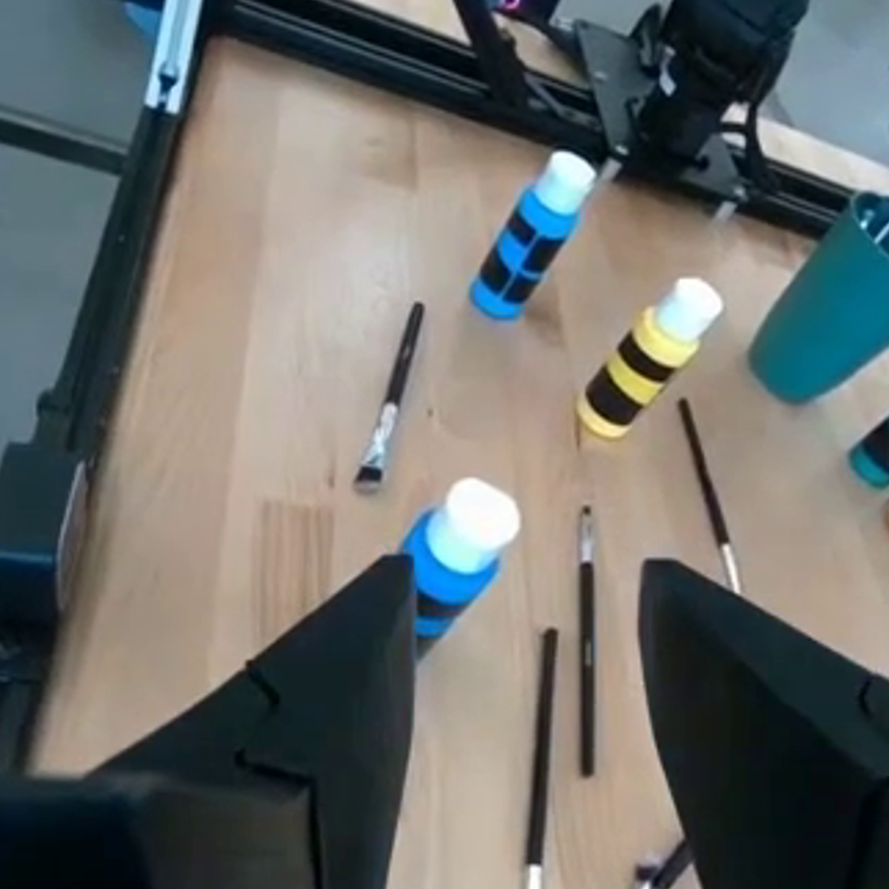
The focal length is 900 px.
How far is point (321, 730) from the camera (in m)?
0.065
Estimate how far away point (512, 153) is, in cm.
65.1
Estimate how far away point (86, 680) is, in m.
0.318
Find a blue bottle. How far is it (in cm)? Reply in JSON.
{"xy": [548, 213], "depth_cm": 47.8}
